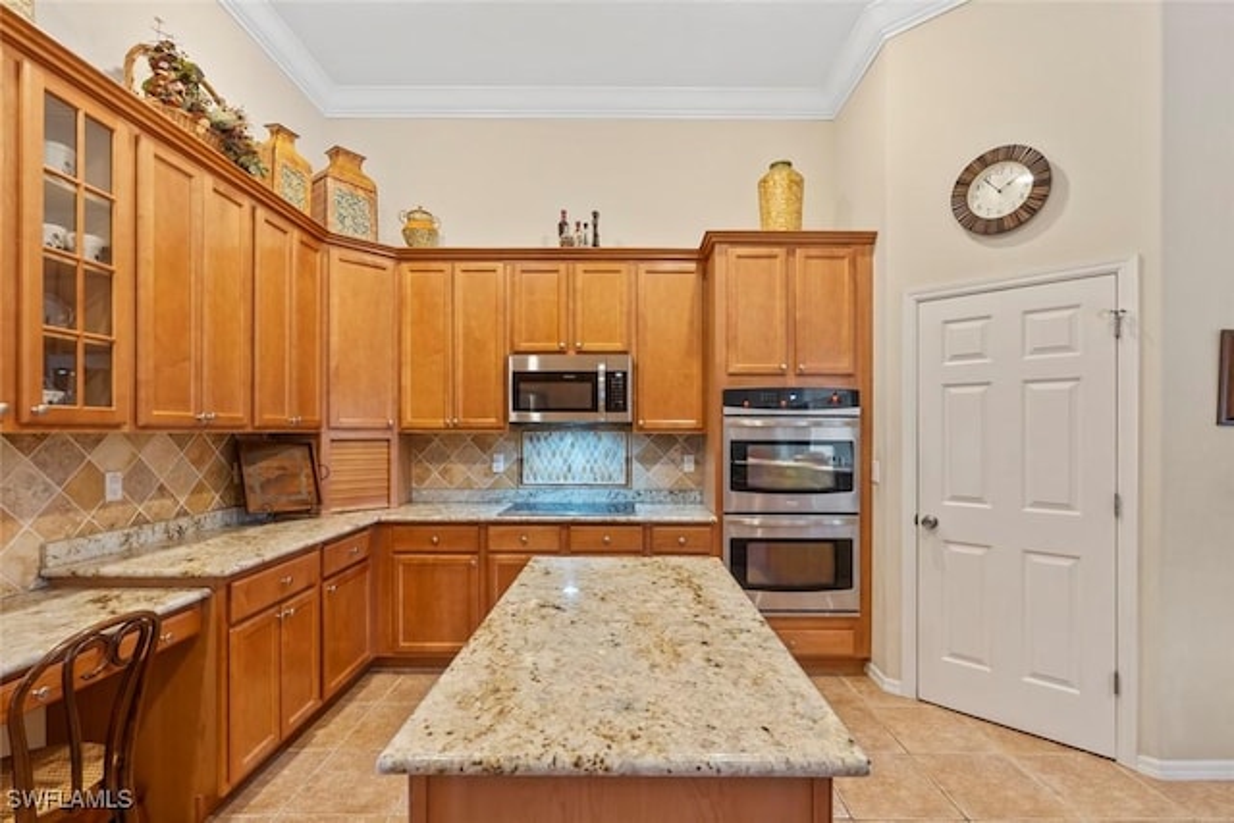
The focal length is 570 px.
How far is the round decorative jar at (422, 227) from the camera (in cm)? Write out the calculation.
Edges: (420, 206), (420, 248)
Physical size ≈ 27.4 cm
Size in pixels = 248 - 206 = 42 px
Distance = focal length × physical size / size in pixels = 570 × 27.4 / 42 = 371.9 cm
